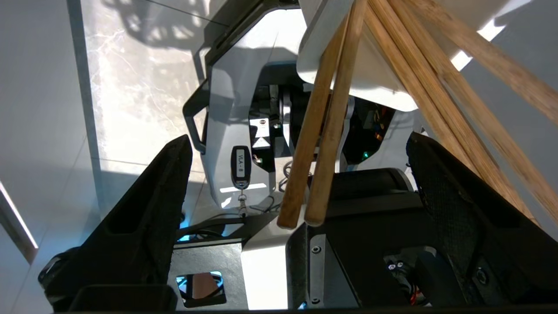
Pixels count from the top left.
If you measured straight from point (426, 242) to point (332, 34) with a ruler, what would you get?
28.7 cm.
What distance is point (332, 34) from the camera at?
11.8 cm.
Report the depth difference of point (30, 257) with respect to point (426, 242).
21.5 cm.
Which of these is closer to the viewer: point (194, 249) or point (396, 162)?
Point (194, 249).
